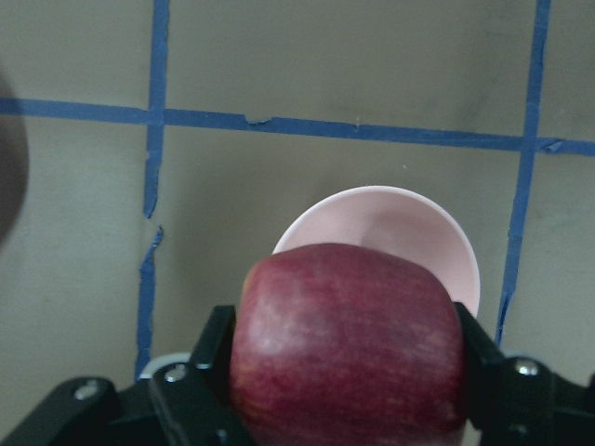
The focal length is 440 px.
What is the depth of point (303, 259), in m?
0.133
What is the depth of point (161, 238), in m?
0.275
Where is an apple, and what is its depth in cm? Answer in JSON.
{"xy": [348, 348], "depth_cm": 11.0}
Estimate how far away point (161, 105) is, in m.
0.267
